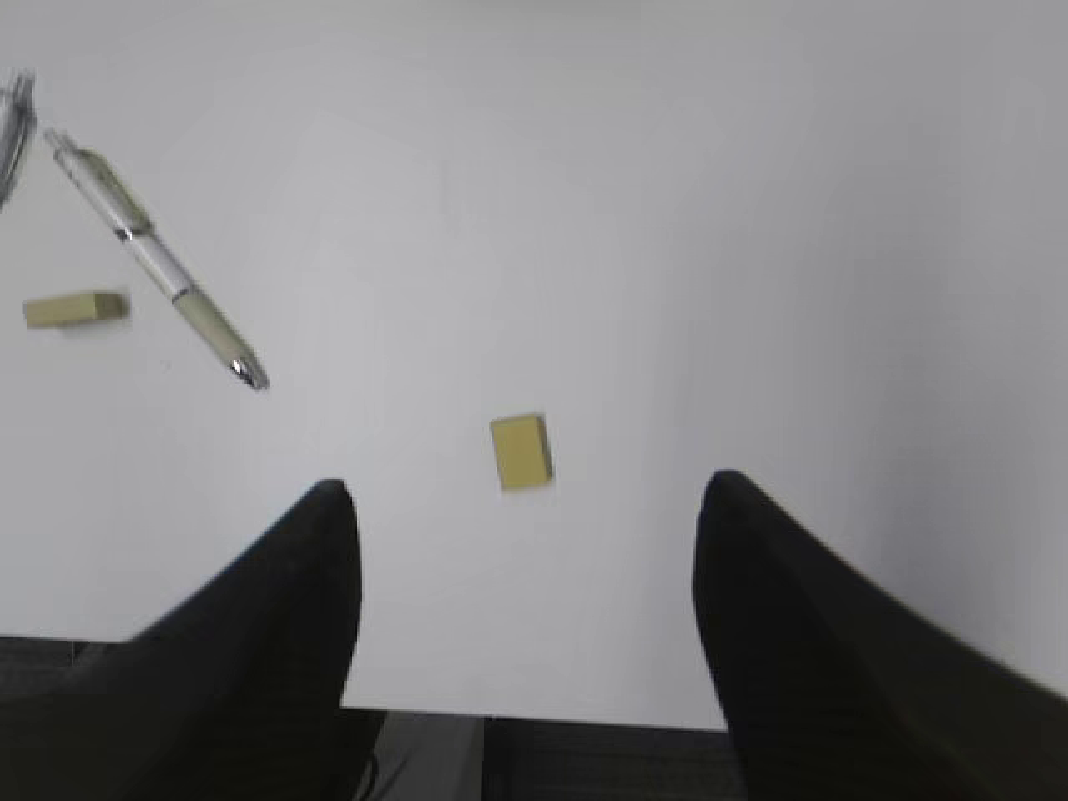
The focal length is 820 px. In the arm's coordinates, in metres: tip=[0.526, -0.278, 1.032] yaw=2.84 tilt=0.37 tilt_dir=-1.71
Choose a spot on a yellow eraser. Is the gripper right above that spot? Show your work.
Yellow eraser: pixel (521, 453)
Spot straight below the gripper: (554, 393)
Gap right in the image ≈ -0.014 m
Gap up in the image ≈ -0.025 m
Image right, in the arm's axes = (cos(yaw), sin(yaw)) = (cos(2.84), sin(2.84)) = (-0.955, 0.297)
Image up, in the arm's axes = (-sin(yaw), cos(yaw)) = (-0.297, -0.955)
Move = gap right · image right + gap up · image up = -0.014 · (-0.955, 0.297) + (-0.025) · (-0.297, -0.955) = (0.021, 0.020) m
Target = tip + move = (0.526, -0.278) + (0.021, 0.020) = (0.547, -0.258) m
Distance to move = √(0.021² + 0.020²) = 0.029 m
Lined up (within 0.02 m)? 0.029 ≥ 0.02, so no
